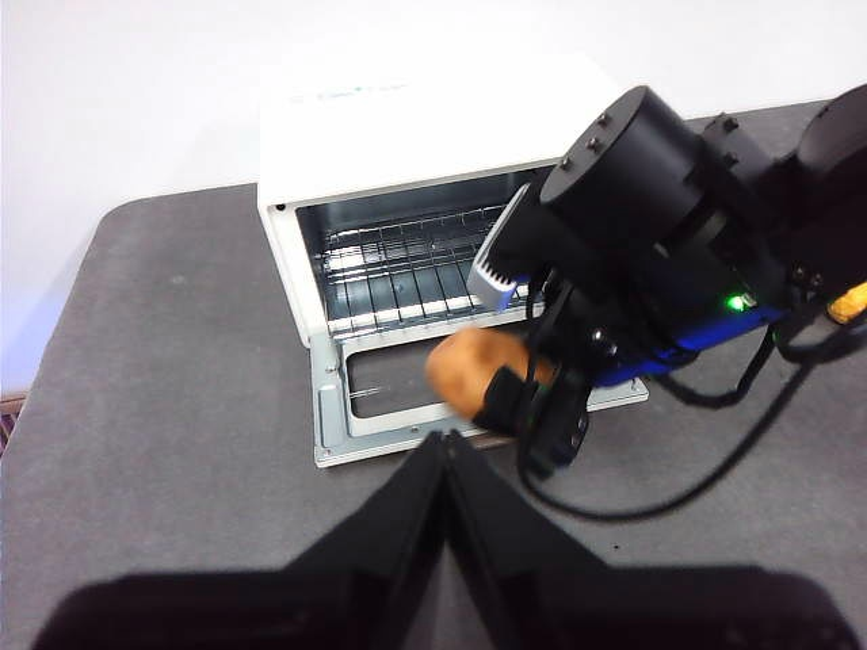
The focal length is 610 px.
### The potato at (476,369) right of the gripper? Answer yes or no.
Yes.

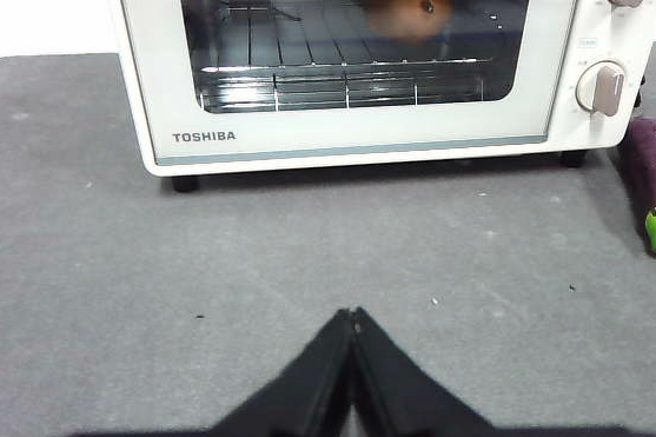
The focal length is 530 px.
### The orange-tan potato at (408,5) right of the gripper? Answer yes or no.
Yes.

